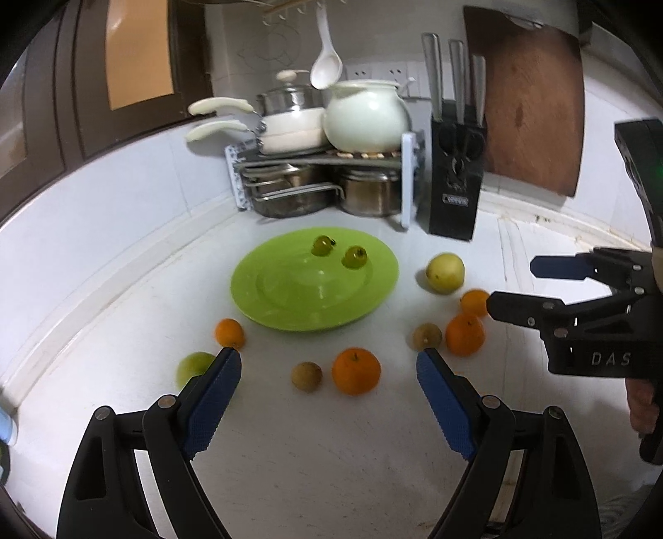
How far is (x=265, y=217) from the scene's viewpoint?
546mm

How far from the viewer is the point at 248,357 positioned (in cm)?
24.9

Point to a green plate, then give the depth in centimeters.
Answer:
(289,307), 29.7 centimeters

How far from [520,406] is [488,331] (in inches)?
3.77

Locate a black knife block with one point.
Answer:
[453,186]

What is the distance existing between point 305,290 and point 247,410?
16.7cm

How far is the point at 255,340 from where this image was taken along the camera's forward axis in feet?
0.88

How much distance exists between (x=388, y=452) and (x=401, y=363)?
0.09m

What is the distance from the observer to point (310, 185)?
1.564 feet

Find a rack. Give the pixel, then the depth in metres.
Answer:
(409, 181), 0.358 metres

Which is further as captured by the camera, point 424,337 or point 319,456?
point 424,337

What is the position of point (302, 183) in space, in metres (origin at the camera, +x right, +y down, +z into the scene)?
(-0.051, -0.194, 0.475)

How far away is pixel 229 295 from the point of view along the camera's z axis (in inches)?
13.17

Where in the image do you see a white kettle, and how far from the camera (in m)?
(365, 118), 0.333 m

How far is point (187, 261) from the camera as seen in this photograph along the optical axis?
0.42m

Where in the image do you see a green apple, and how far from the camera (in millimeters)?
(194, 366), 188 millimeters

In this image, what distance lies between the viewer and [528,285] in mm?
289

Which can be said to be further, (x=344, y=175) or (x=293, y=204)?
(x=293, y=204)

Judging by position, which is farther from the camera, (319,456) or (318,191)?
(318,191)

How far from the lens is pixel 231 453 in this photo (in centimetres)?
16.6

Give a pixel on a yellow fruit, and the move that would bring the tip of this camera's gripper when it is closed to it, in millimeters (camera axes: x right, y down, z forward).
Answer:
[446,272], offset (135, -46, 141)

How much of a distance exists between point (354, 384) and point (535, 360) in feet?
0.66

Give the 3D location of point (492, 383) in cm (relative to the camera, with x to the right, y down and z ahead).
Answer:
(15.5, 9.6, 19.1)
